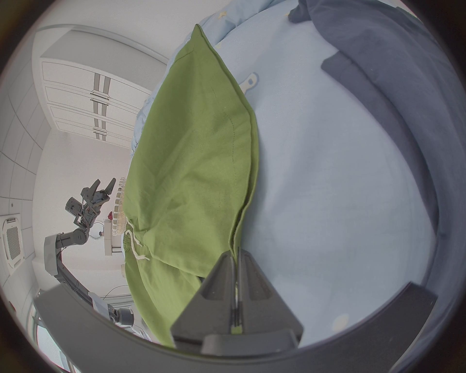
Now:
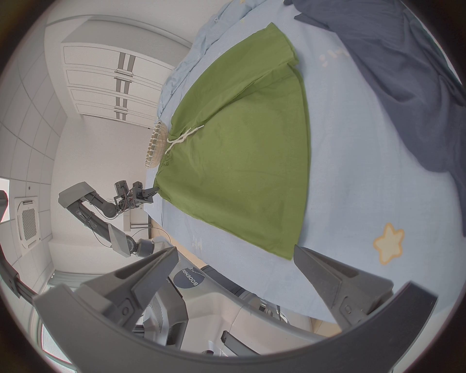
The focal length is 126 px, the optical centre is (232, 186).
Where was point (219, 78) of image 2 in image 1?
[163, 192]
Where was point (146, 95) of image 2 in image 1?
[124, 119]
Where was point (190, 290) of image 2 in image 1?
out of view
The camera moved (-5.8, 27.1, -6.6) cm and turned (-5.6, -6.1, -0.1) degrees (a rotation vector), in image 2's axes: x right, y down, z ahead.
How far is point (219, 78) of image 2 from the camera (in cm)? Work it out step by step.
Same point in image 1: (163, 192)
Lens distortion: too large to triangulate
Depth ≈ 26.5 cm
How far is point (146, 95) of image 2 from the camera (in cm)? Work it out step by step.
Same point in image 1: (124, 119)
Lens distortion: too large to triangulate
Depth ≈ 125.7 cm
